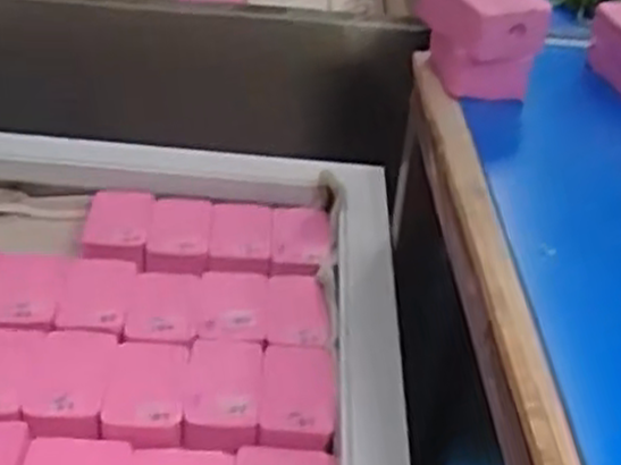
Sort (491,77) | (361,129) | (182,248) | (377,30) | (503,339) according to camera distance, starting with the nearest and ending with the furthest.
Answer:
(503,339) → (491,77) → (182,248) → (377,30) → (361,129)

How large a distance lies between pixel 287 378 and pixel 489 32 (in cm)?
23.9

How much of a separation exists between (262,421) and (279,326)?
8.5cm

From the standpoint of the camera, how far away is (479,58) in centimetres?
48.6

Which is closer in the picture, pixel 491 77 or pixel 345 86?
pixel 491 77

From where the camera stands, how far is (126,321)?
22.65 inches

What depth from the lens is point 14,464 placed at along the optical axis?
497mm

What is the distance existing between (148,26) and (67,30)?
8.5 centimetres

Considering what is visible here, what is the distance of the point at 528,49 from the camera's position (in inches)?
19.19

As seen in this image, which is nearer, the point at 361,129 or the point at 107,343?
the point at 107,343

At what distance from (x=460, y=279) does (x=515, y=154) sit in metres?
0.086

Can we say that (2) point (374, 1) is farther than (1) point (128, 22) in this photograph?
Yes

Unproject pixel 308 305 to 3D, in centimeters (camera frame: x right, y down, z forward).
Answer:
(-0.2, 5.1, 60.7)

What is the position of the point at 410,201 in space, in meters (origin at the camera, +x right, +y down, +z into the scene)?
(0.070, -0.022, 0.616)

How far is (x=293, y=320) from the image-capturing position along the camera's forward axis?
0.594 m

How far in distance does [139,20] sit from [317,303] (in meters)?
0.375

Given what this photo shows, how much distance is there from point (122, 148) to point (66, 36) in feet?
0.694

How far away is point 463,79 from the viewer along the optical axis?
495mm

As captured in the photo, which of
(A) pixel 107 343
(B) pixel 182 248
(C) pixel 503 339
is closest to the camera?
(C) pixel 503 339

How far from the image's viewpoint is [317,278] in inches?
24.82

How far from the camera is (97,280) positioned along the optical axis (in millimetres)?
605

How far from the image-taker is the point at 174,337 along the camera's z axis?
0.569 m

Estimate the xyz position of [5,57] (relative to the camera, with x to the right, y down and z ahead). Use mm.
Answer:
(-311, -179, 907)
